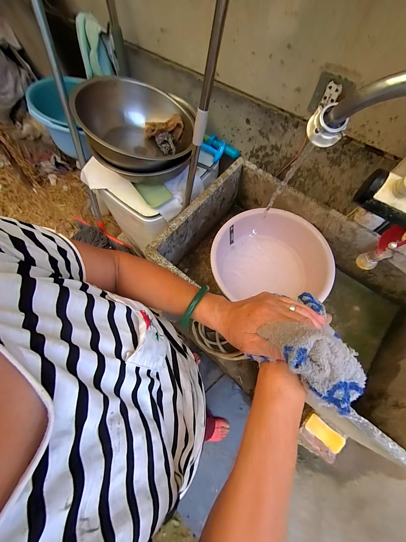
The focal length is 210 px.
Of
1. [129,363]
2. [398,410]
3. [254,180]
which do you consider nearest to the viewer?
[129,363]

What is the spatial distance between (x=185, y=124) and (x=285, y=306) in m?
0.732

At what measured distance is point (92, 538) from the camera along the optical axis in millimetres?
148

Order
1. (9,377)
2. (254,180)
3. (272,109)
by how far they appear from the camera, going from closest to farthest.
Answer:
(9,377), (272,109), (254,180)

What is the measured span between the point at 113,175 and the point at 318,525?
6.056 ft

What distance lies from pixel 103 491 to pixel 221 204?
76.9cm

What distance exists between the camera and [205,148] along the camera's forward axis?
0.776 m

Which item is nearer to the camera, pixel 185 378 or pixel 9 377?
pixel 9 377

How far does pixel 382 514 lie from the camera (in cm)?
106.1

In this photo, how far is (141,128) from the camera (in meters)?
0.744

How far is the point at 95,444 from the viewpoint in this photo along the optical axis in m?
0.180

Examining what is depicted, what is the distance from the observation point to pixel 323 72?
471 mm

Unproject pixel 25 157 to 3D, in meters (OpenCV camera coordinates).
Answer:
(-1.267, -0.812, 1.490)

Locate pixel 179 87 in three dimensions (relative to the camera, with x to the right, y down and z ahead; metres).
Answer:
(-0.085, -0.652, 0.743)

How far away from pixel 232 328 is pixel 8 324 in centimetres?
21.5

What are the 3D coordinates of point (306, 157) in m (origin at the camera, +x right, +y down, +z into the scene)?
(0.322, -0.354, 0.651)

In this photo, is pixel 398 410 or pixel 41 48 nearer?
pixel 398 410

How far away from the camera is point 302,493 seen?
3.314 ft

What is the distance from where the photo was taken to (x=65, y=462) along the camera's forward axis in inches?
6.21

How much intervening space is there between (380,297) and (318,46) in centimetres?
75.6

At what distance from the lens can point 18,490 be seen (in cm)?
12.3

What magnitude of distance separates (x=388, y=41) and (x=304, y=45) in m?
0.174

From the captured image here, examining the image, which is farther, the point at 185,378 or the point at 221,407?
the point at 221,407
